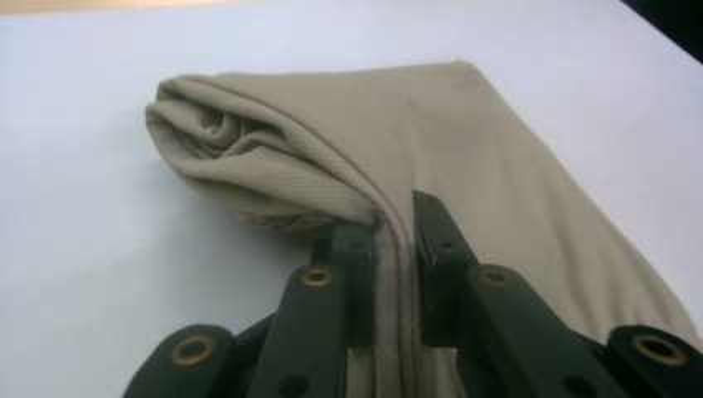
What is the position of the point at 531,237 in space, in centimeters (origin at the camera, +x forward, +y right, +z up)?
(15.8, 7.9, -1.7)

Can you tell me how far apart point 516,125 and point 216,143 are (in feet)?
0.599

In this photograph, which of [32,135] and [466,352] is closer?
[466,352]

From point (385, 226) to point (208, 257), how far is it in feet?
0.253

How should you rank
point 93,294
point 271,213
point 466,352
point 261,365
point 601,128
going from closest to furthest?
1. point 261,365
2. point 466,352
3. point 271,213
4. point 93,294
5. point 601,128

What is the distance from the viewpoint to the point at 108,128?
150mm

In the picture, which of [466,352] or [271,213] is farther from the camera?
[271,213]

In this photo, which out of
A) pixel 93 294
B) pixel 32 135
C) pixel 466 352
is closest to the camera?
pixel 466 352

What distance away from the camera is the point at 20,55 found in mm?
156

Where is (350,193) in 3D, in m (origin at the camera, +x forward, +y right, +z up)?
(0.088, 0.000, 0.001)

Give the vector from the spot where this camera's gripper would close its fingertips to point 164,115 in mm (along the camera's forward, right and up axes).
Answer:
(0, -69, 34)

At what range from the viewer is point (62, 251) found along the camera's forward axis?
0.121 metres

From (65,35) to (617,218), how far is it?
30.5cm

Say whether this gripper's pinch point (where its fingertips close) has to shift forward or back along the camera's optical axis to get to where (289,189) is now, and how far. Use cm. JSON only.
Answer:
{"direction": "back", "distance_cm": 2.4}

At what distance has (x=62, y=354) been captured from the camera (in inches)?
4.21

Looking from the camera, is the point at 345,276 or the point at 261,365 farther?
the point at 345,276

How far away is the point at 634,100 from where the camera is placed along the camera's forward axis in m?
0.289

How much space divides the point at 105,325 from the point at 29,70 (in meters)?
0.120

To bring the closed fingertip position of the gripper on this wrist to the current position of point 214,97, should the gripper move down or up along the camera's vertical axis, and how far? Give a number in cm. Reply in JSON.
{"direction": "up", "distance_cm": 3.6}

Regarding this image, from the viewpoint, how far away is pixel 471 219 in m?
0.152

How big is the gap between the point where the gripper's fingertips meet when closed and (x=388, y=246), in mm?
25

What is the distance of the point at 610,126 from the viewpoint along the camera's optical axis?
0.258 meters

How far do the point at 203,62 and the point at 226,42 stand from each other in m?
0.021

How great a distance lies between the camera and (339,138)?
0.091 meters

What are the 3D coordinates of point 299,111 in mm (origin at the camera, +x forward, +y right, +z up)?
(92, -13, 22)

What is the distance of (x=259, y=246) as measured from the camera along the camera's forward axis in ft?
0.464

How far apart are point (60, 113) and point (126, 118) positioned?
24 millimetres
